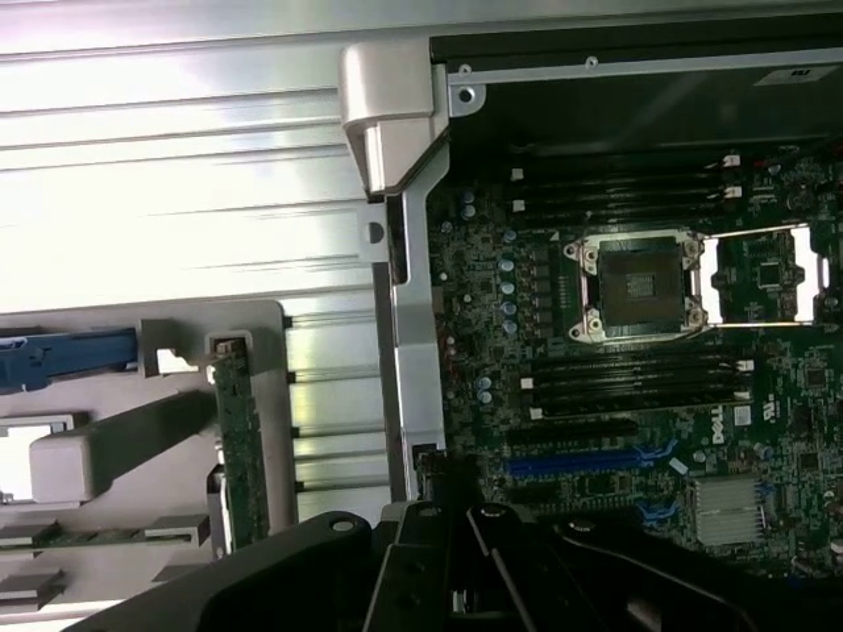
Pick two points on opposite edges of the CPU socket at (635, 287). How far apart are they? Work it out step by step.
Physical size ≈ 8.0 cm
Edges: (580, 291), (698, 283)
Size in pixels = √((698 - 580)² + (291 - 283)²) = 118 px
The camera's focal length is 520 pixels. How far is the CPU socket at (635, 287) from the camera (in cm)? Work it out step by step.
Distance = focal length × physical size / size in pixels = 520 × 8.0 / 118 = 35.3 cm
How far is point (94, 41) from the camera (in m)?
0.36
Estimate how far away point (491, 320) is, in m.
0.35
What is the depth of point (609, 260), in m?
0.35
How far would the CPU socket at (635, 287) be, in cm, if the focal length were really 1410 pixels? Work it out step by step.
Distance = focal length × physical size / size in pixels = 1410 × 8.0 / 118 = 95.6 cm
